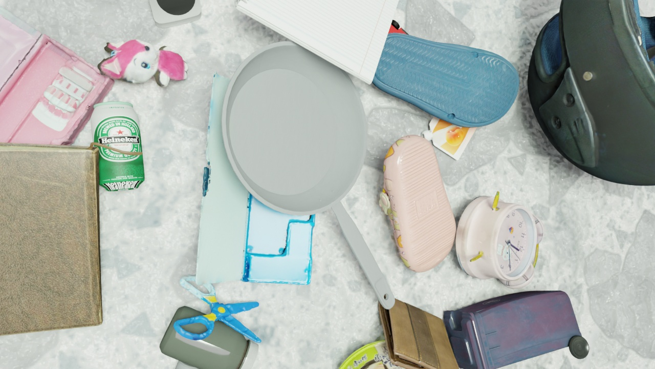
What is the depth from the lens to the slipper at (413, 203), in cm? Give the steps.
Opposite edges: (396, 141), (434, 267)
Actual size across the line of sight ≈ 17.5 cm
Apparent size = √((434 - 396)² + (267 - 141)²) = 132 px
Focal length ≈ 470 px
Distance from the camera = focal length · actual size / apparent size = 470 · 17.5 / 132 = 62.3 cm
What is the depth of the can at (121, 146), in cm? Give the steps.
Opposite edges: (112, 101), (122, 189)
Actual size across the line of sight ≈ 10.5 cm
Apparent size = √((122 - 112)² + (189 - 101)²) = 89 px
Distance from the camera = focal length · actual size / apparent size = 470 · 10.5 / 89 = 55.4 cm
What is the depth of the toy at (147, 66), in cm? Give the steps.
Opposite edges: (102, 59), (186, 76)
Actual size across the line of sight ≈ 10.3 cm
Apparent size = √((186 - 102)² + (76 - 59)²) = 86 px
Distance from the camera = focal length · actual size / apparent size = 470 · 10.3 / 86 = 56.3 cm
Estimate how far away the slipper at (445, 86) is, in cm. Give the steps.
Opposite edges: (380, 56), (515, 100)
Actual size across the line of sight ≈ 19.3 cm
Apparent size = √((515 - 380)² + (100 - 56)²) = 142 px
Distance from the camera = focal length · actual size / apparent size = 470 · 19.3 / 142 = 63.9 cm
